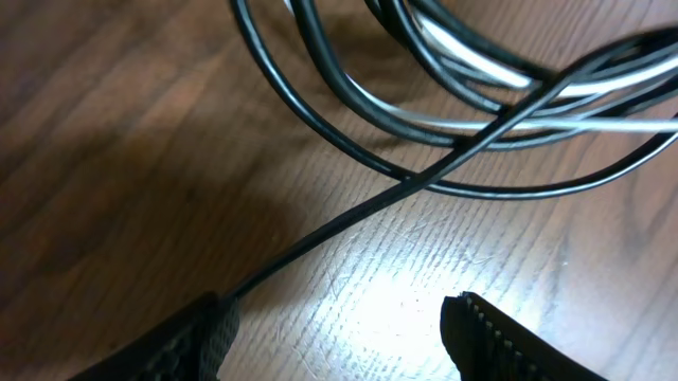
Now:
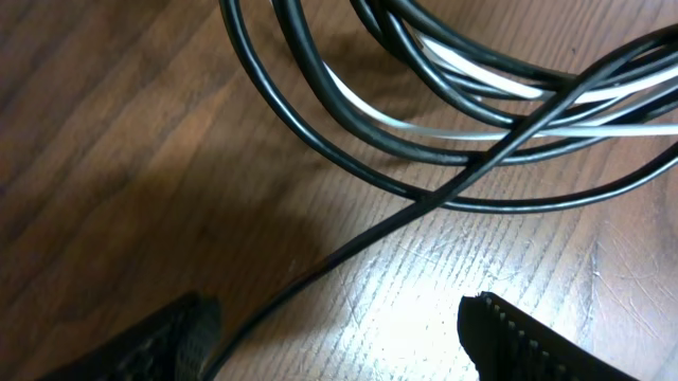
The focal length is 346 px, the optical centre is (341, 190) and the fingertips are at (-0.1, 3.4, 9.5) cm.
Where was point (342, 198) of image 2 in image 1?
[328, 173]
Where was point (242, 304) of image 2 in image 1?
[223, 269]
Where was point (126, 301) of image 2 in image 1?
[107, 258]
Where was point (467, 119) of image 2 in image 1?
[456, 104]
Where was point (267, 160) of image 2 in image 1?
[256, 130]
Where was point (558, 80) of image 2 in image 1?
[545, 72]
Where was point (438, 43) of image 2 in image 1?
[436, 25]
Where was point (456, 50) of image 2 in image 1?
[452, 33]
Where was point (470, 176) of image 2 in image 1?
[457, 158]
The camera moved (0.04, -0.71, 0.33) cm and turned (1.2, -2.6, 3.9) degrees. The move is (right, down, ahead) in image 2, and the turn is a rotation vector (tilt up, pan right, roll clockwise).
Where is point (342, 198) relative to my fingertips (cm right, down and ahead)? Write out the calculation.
Match in image 1: (328, 173)
Lens distortion: small
Without the rotation = (328, 173) rotated by (-1.2, 2.6, -3.9) degrees = (343, 181)
Parallax in y = 181 − 198 = -17 px
Pixels from centre = 181 − 190 = -9 px
Depth = (focal length × move down − pixels from centre × move ahead) / parallax = (346 × (-0.71) − (-9) × 0.33) / (-17) = (-245.66 − (-2.97)) / (-17) = -242.69 / (-17) = 14.3 cm
Right of the camera = (x − centre x) × depth / focal length = (342 − 341) × 14.3 / 346 = 0.0 cm
Down from the camera = (y − centre y) × depth / focal length = (198 − 190) × 14.3 / 346 = 0.3 cm
Offset = (right, down, depth) − fingertips = (0.0, 0.3, 14.3) − (-0.1, 3.4, 9.5) = (0.1, -3.1, 4.8) cm
Would the fingertips close on that exact spot? no
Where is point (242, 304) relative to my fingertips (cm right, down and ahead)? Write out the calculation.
Match in image 1: (223, 269)
Lens distortion: small
Without the rotation = (223, 269) rotated by (-1.2, 2.6, -3.9) degrees = (246, 283)
Parallax in y = 283 − 304 = -21 px
Pixels from centre = 283 − 190 = 93 px
Depth = (focal length × move down − pixels from centre × move ahead) / parallax = (346 × (-0.71) − 93 × 0.33) / (-21) = (-245.66 − 30.69) / (-21) = -276.35 / (-21) = 13.2 cm
Right of the camera = (x − centre x) × depth / focal length = (242 − 341) × 13.2 / 346 = -3.8 cm
Down from the camera = (y − centre y) × depth / focal length = (304 − 190) × 13.2 / 346 = 4.3 cm
Offset = (right, down, depth) − fingertips = (-3.8, 4.3, 13.2) − (-0.1, 3.4, 9.5) = (-3.7, 0.9, 3.7) cm
Would the fingertips close on that exact spot? no
